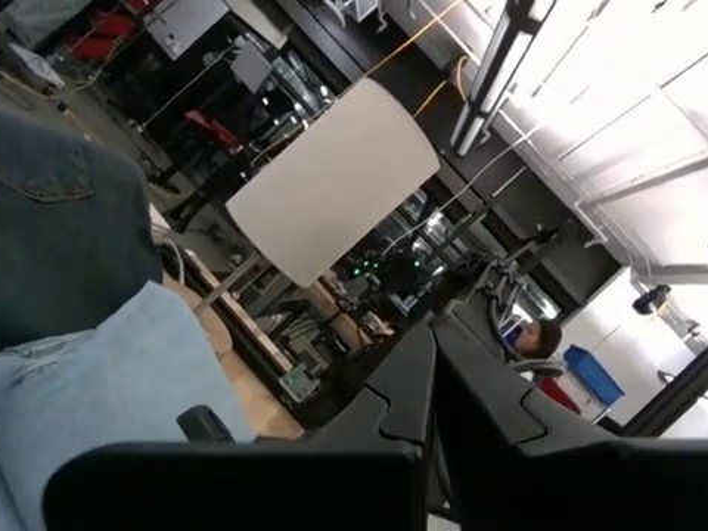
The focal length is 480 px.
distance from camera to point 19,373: 28 centimetres
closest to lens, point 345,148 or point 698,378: point 345,148
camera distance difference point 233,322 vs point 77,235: 42 centimetres
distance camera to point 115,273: 47 centimetres
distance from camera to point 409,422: 6 centimetres
